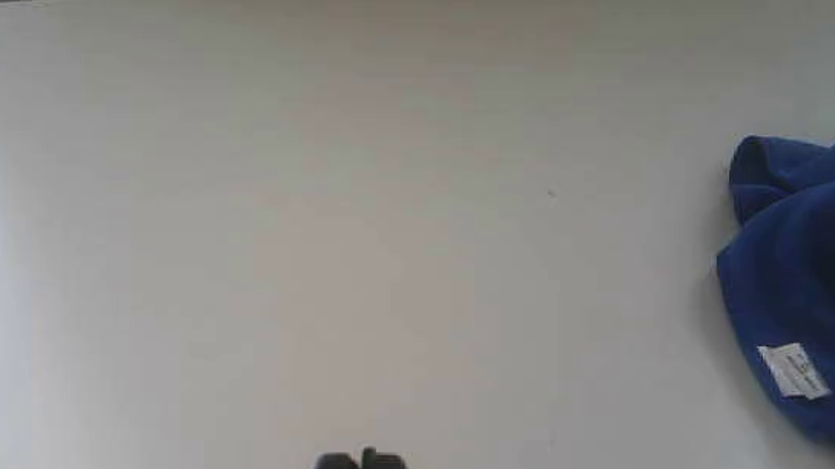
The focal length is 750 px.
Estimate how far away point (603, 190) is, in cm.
40.0
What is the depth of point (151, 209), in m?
0.40
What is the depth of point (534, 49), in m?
0.54
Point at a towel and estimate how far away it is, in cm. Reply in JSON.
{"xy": [791, 304], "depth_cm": 31.1}
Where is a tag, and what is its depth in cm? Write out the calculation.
Position in the image: (794, 370)
Opposite edges: (775, 381), (811, 361)
Span in the image = sqrt((811 - 775)^2 + (381 - 361)^2) = 41 px
Real span: about 1.6 cm
Distance from the camera = focal length * real span / span in the image = 750 * 1.6 / 41 = 29.3 cm
